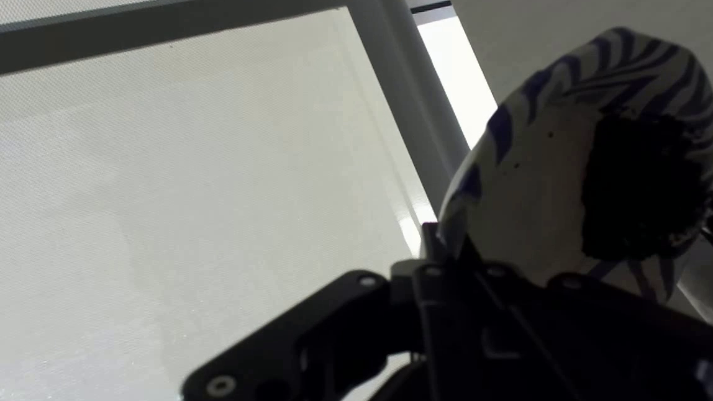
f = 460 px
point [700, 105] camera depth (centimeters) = 16.9
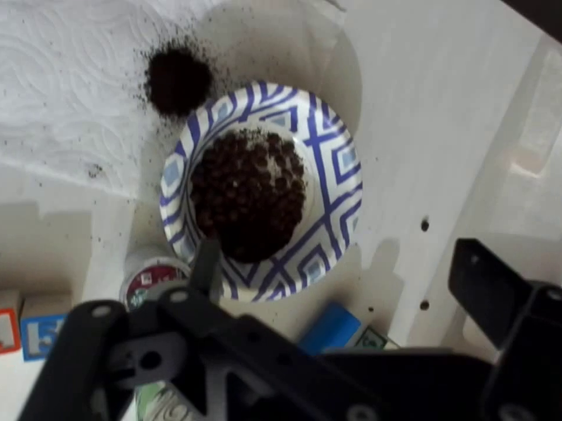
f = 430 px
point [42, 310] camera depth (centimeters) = 26.1
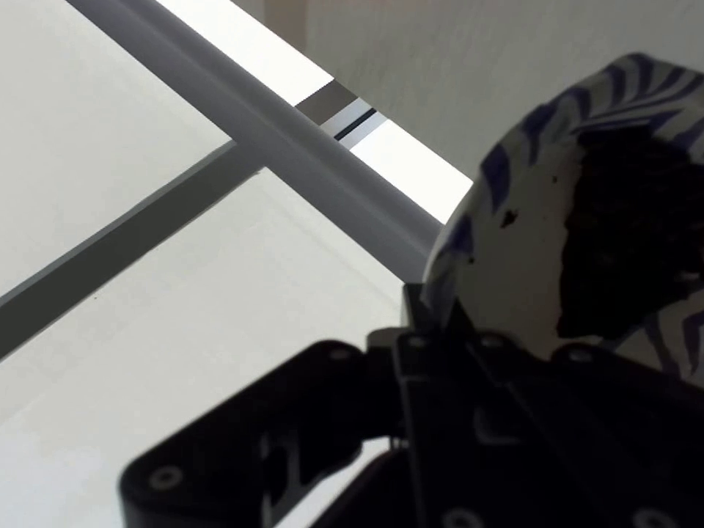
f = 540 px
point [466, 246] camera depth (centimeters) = 13.5
